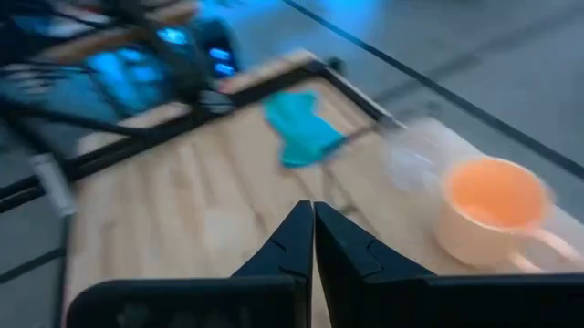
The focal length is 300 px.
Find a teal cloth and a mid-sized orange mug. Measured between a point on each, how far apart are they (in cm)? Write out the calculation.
Teal cloth: at (308, 136), depth ~ 67.5 cm
Mid-sized orange mug: at (497, 196), depth ~ 30.4 cm
Offset across the image ~ 19.7 cm
Depth offset = 67.5 - 30.4 = 37.1 cm
Distance = sqrt(offset across the image**2 + depth offset**2) = sqrt(19.7**2 + 37.1**2) = 42.0 cm
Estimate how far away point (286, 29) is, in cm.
305.8
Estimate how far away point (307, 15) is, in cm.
320.9
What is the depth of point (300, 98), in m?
0.805
